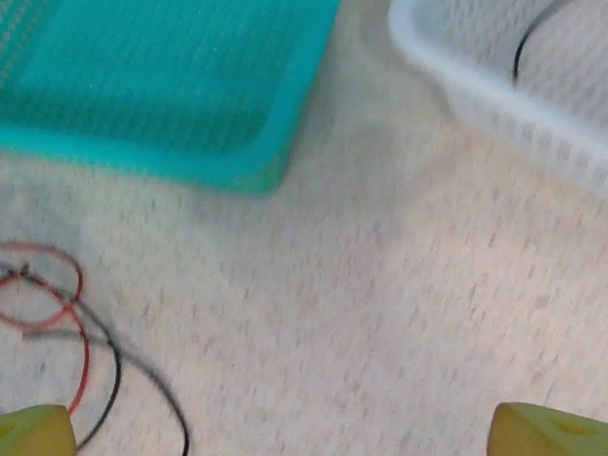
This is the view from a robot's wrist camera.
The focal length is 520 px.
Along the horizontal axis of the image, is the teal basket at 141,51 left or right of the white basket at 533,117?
Left

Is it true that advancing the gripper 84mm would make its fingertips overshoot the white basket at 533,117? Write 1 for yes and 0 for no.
0

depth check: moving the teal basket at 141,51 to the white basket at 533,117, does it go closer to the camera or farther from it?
Closer

